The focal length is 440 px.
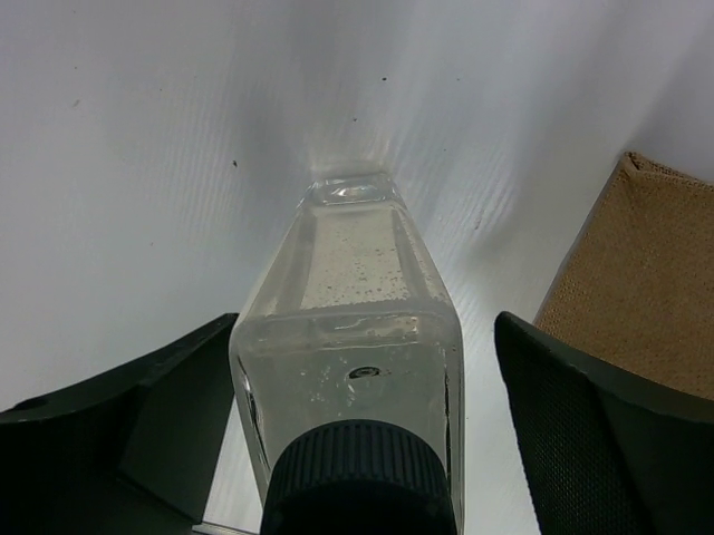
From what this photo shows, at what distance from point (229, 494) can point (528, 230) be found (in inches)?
10.49

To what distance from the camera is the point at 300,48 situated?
20.7 centimetres

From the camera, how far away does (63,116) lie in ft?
0.711

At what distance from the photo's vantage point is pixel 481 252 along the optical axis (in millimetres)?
243

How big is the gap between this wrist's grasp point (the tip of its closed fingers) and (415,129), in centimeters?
11.7

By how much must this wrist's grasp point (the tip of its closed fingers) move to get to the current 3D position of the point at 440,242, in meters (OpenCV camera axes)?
(0.042, -0.033, 0.092)

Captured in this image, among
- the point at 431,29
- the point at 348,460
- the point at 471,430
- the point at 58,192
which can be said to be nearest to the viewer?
the point at 348,460

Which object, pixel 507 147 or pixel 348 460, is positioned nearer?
pixel 348 460

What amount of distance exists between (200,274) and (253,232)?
0.041m

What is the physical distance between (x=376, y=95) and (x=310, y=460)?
183mm

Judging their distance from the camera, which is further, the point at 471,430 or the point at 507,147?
the point at 471,430

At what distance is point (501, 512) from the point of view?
1.022 feet

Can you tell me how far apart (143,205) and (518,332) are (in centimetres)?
20.2

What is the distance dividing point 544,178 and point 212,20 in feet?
0.598

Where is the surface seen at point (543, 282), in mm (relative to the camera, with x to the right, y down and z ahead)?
(104, 8, 250)

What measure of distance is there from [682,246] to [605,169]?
0.198ft

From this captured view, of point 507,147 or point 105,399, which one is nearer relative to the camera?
point 105,399

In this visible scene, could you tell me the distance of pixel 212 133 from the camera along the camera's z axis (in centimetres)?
22.0

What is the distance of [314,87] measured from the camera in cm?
21.3

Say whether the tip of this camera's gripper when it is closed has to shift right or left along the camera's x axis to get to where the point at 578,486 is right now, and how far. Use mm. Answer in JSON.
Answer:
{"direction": "right", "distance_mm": 44}

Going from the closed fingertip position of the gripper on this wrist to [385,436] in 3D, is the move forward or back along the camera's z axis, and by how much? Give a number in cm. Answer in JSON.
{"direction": "back", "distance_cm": 7.0}

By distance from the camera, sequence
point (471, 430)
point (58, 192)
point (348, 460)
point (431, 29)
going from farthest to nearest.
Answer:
1. point (471, 430)
2. point (58, 192)
3. point (431, 29)
4. point (348, 460)

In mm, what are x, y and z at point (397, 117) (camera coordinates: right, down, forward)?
(18, -76, 218)

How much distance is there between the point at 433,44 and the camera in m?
0.206

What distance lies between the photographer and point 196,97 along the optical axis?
214 mm

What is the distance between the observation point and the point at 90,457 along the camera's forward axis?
2.74 inches

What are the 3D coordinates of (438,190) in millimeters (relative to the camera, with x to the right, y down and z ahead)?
(40, -42, 231)
